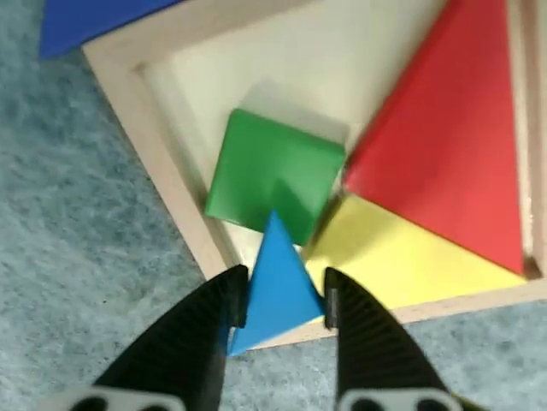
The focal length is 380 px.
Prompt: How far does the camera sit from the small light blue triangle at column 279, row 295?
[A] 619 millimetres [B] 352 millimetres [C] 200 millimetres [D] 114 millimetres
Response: D

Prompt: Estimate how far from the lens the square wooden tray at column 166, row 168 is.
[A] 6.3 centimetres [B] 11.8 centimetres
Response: B

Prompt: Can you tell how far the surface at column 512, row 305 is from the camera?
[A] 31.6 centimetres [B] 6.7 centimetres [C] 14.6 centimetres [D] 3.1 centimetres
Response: C

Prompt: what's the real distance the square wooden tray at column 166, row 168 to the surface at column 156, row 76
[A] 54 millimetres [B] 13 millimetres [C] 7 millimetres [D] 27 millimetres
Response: D

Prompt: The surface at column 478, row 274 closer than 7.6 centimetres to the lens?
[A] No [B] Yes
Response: A

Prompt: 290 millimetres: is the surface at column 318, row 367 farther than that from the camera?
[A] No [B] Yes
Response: A

